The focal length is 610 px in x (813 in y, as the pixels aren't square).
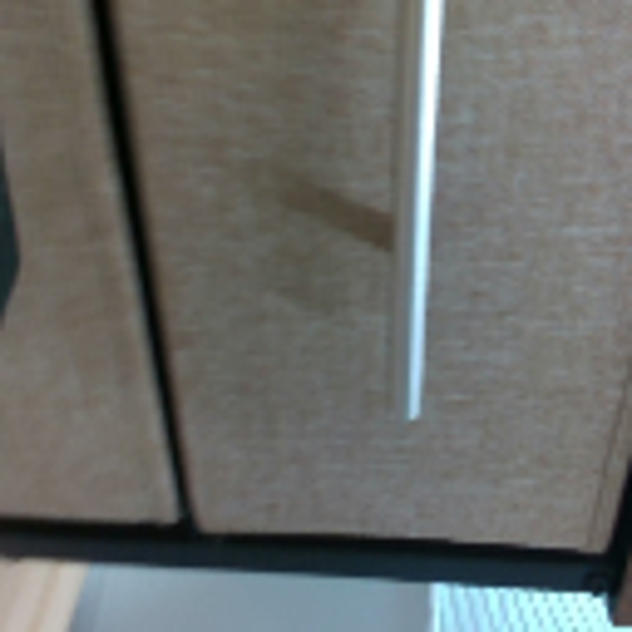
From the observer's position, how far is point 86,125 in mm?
244

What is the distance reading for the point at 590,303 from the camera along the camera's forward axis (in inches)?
10.35

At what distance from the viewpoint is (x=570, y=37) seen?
0.717ft

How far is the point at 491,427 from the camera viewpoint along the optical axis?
0.295 meters

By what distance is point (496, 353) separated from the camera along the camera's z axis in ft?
0.907

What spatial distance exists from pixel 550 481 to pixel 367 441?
92 mm

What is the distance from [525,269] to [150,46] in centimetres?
16.4

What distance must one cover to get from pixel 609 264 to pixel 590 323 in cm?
2.2

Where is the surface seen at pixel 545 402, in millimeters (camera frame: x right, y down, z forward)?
(107, 31, 287)

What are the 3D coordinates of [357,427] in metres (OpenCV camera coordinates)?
(0.020, 0.042, 0.302)

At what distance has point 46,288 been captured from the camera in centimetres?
27.5

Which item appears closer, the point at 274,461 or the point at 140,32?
the point at 140,32

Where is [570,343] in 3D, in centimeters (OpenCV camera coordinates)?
(11.2, 1.0, 27.2)

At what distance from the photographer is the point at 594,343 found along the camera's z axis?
0.890 feet

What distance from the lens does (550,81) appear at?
225mm

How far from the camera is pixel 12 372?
295mm

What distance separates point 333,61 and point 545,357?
0.138 metres

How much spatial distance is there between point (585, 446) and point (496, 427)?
0.143 feet

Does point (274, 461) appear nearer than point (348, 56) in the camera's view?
No

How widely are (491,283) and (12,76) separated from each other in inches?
7.95
